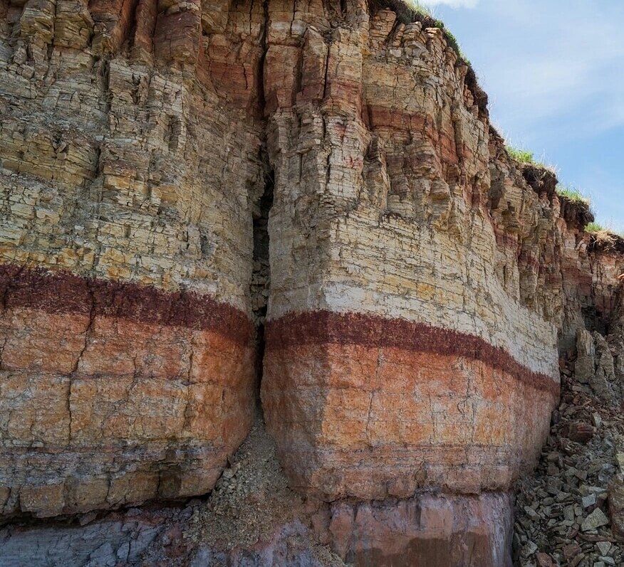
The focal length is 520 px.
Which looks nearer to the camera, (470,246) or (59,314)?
(59,314)

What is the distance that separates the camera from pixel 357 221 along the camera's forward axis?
9070mm

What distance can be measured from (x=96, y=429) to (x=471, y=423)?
6.39m

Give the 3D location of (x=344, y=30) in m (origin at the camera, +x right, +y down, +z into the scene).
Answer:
(0.65, -5.07, 10.42)

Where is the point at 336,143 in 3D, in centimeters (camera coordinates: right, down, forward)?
(45, -258, 955)

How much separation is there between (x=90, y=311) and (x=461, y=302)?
6.60 m

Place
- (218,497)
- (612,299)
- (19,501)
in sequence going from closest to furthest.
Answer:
(19,501)
(218,497)
(612,299)

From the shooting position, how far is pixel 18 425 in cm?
668

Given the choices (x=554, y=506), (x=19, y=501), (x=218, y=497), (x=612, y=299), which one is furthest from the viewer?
(x=612, y=299)

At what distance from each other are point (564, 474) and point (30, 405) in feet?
35.6

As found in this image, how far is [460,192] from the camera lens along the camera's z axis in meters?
11.1

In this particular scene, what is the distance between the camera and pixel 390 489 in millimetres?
8320

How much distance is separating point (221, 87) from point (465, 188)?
18.5 feet

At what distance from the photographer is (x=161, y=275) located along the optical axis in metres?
7.88

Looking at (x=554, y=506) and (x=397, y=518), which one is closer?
(x=397, y=518)

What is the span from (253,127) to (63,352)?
5.83 meters

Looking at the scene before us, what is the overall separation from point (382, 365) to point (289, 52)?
6453 millimetres

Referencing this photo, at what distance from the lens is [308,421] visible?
8219mm

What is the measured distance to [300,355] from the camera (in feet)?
27.9

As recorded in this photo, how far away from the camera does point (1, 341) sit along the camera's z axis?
6746 mm

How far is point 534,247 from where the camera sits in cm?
1486

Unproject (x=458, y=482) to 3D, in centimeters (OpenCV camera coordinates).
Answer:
(258, 351, 916)

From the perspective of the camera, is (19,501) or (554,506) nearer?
(19,501)
